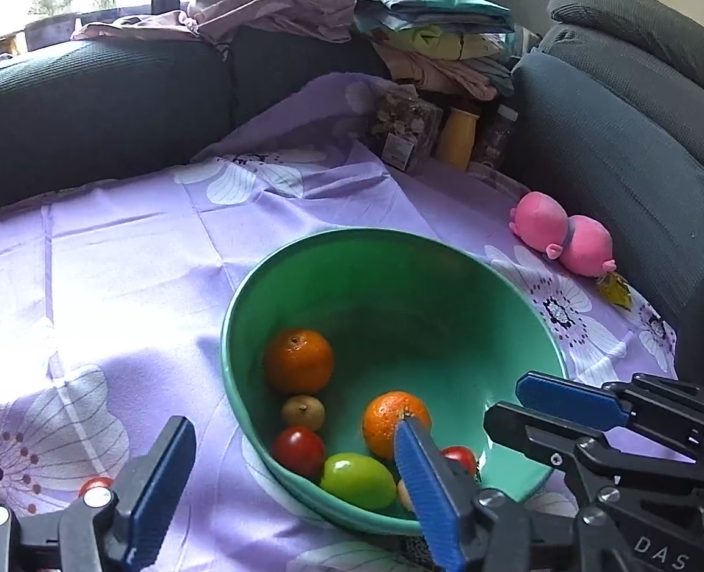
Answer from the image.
1. In this picture, how far from the camera is pixel (404, 237)?
27.6 centimeters
2. Less than 20 centimeters from the camera: is that where pixel (136, 315) is?
No
3. what is distance of pixel (140, 439) to the camera
17.8 centimeters
4. How far is pixel (53, 116) beyond pixel (425, 274) as seen from the camera?
5.9 centimeters
5. Which one's nearer, pixel (35, 170) or pixel (65, 492)?
Pixel (65, 492)
6. How far does pixel (53, 116) sit from pixel (425, 274)?
50.3 centimeters
7. Not the pixel distance, the real one: how far is pixel (140, 439) from pixel (404, 237)?
22.4 centimeters
